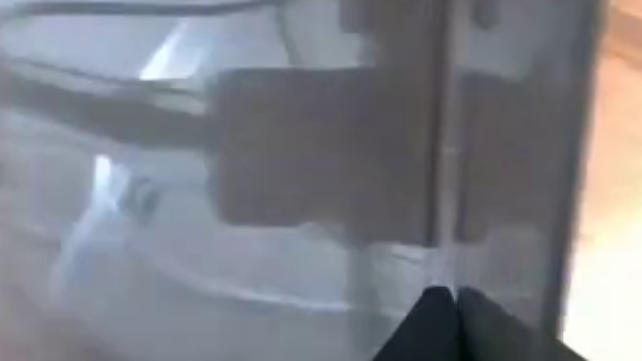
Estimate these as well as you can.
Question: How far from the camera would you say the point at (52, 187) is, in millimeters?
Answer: ~160 mm

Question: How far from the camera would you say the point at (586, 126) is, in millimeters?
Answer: ~110 mm

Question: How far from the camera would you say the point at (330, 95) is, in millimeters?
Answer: ~128 mm

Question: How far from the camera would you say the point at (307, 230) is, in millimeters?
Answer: ~138 mm

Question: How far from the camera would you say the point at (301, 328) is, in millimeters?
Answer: ~146 mm

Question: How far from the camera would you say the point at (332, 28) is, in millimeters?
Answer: ~124 mm

